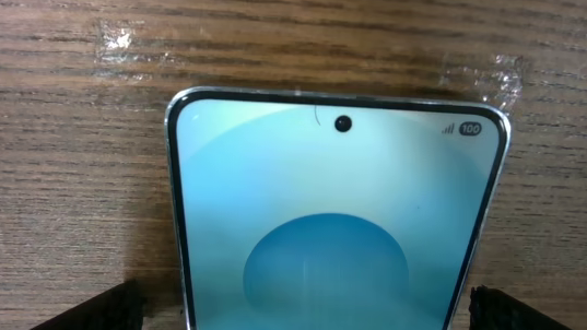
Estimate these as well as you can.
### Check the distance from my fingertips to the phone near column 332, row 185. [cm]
About 3.7 centimetres.

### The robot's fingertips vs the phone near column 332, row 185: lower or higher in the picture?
Lower.

